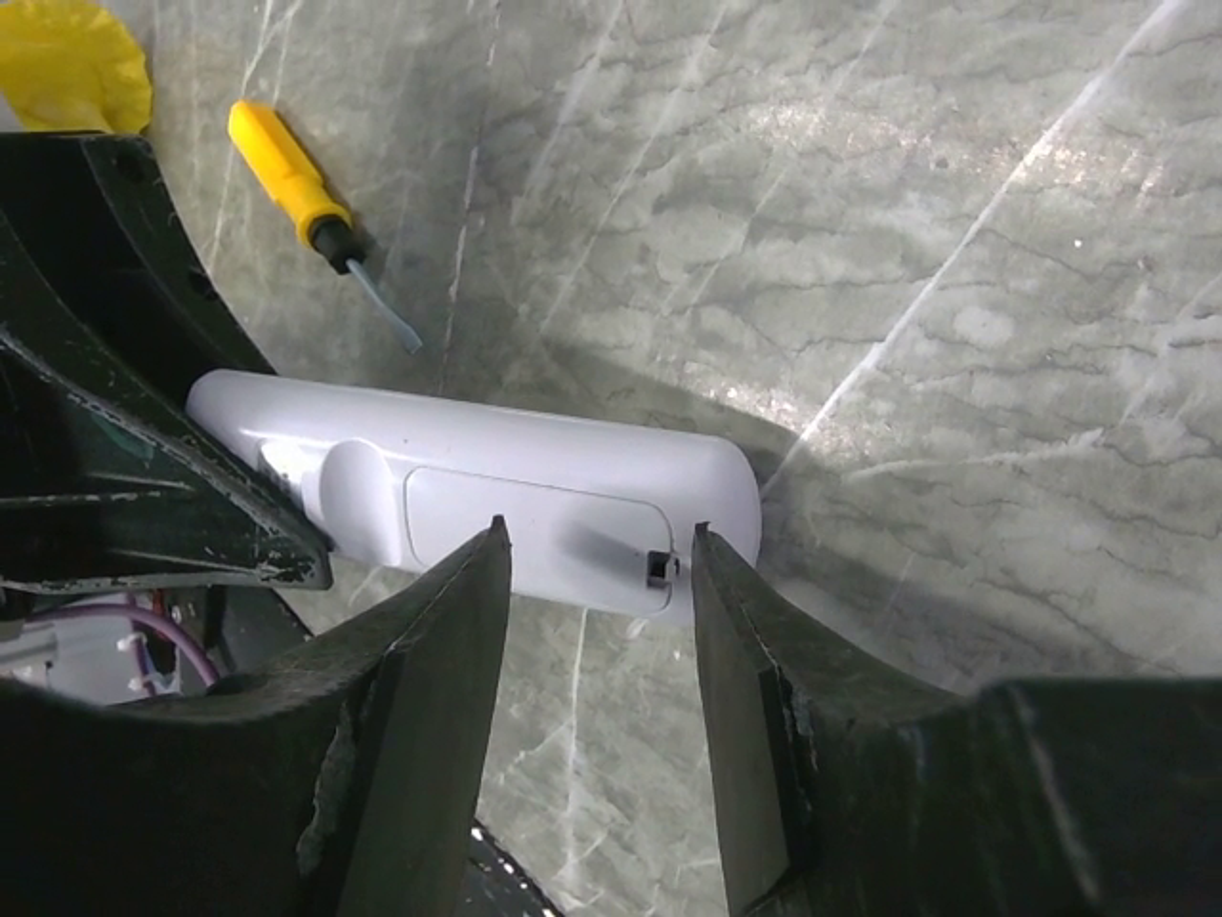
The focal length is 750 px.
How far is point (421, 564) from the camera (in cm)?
17.3
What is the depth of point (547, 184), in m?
0.201
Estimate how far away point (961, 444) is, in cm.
13.8
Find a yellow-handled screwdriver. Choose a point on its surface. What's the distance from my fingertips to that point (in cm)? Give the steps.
Where the fingertips would meet: pixel (597, 548), depth ~ 14.9 cm
Yellow-handled screwdriver: pixel (277, 161), depth ~ 27.0 cm
Forward = object depth - fingertip depth = 27.0 - 14.9 = 12.1 cm
Right of the fingertips ~ -12.0 cm
Down from the fingertips ~ -12.5 cm
Straight-line distance = sqrt(forward**2 + right**2 + down**2) = sqrt(12.1**2 + (-12.0)**2 + (-12.5)**2) = 21.1 cm
